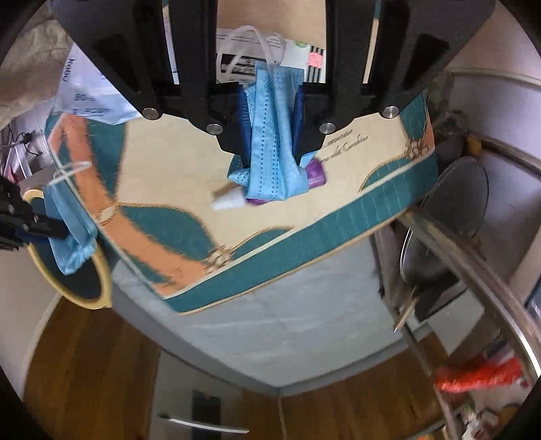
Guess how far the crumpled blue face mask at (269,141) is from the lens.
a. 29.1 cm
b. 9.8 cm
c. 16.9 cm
b
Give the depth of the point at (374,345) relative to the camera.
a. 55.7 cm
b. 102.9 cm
b
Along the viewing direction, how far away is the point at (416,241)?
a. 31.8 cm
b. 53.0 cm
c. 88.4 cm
a
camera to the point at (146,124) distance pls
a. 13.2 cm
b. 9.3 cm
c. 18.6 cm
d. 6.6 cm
c
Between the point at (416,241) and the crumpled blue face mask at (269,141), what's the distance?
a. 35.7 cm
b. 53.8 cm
a
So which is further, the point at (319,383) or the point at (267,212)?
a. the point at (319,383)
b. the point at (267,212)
a
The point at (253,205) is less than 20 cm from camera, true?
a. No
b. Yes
a
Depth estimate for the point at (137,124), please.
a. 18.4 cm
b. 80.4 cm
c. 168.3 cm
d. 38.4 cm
a
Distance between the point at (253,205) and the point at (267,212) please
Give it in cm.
1.9 cm
